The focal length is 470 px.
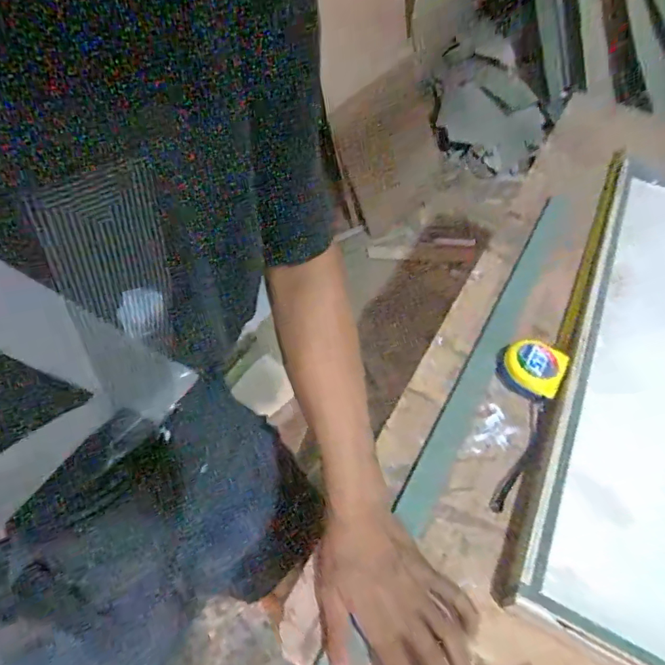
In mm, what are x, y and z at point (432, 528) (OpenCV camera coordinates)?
(97, 191, 459)

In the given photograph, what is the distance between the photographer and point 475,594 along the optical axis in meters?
0.420

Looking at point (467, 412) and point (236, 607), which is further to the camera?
point (236, 607)

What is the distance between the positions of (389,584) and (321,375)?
17.9 cm

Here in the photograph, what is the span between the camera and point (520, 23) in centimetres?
228.7

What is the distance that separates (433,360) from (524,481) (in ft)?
0.564

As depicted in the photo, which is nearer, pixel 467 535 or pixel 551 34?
pixel 467 535

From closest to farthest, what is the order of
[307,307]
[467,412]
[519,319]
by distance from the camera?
1. [307,307]
2. [467,412]
3. [519,319]

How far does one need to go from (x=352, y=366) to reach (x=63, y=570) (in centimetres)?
29.5

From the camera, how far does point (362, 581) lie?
384 millimetres

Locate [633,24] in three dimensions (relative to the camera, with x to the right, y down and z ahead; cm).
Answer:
(106.0, -108.3, 166.5)

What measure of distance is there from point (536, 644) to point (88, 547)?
38.9 cm

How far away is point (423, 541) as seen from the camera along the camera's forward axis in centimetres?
44.1

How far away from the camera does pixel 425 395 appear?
1.817 feet

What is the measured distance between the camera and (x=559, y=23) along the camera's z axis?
2156mm

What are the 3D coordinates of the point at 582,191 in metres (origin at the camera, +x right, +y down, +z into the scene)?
(0.464, -0.263, 0.879)

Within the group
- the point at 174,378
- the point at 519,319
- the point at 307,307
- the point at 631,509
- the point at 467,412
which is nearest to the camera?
the point at 174,378

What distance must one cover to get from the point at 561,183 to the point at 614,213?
0.208 metres

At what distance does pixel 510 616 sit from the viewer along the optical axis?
0.409m

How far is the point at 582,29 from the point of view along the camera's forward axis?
192.8 centimetres

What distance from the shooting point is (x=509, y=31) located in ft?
7.698

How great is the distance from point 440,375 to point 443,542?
0.194 meters

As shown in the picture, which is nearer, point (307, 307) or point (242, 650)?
point (307, 307)
